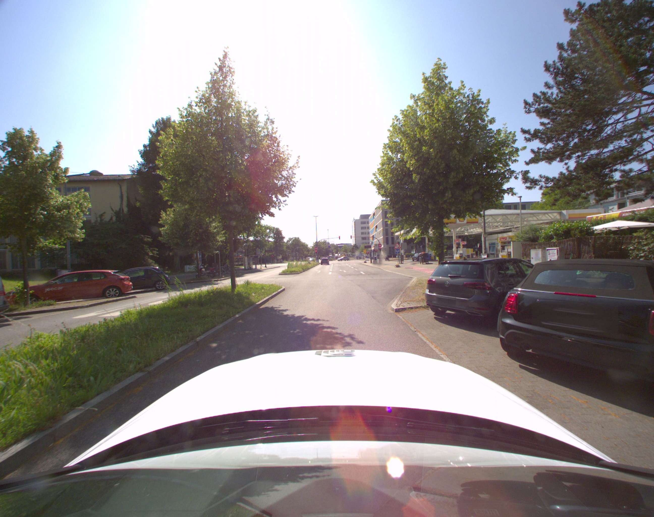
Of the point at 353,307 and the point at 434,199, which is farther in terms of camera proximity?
the point at 434,199

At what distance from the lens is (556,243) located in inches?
541

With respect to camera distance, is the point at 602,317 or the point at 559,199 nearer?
the point at 602,317

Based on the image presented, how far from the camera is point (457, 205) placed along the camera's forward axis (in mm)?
7925

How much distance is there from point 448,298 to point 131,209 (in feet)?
132

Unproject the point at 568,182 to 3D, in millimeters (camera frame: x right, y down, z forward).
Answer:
(10351, -3205, 10714)

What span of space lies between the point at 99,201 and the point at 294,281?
107ft

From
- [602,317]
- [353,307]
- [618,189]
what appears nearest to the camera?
[602,317]

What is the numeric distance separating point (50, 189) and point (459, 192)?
567 inches

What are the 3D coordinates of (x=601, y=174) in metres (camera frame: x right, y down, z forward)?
(10.67, -3.21, 9.68)

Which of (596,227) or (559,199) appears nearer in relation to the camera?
(559,199)

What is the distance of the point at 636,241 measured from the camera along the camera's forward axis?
38.5 ft

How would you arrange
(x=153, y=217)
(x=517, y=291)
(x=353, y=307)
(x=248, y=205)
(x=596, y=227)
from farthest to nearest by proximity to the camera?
(x=153, y=217)
(x=596, y=227)
(x=248, y=205)
(x=353, y=307)
(x=517, y=291)

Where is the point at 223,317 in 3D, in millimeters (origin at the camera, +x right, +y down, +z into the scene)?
(-2493, 1374, 5673)

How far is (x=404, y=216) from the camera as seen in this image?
31.7 ft

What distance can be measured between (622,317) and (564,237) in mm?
15016

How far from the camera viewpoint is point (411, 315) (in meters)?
6.25

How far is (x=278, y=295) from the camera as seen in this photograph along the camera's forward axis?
32.2 feet

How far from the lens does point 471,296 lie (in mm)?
5053

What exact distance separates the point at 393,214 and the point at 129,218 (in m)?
36.5

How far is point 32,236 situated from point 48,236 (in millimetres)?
925

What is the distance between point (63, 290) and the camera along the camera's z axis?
1068 cm

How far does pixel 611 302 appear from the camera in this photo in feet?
8.70
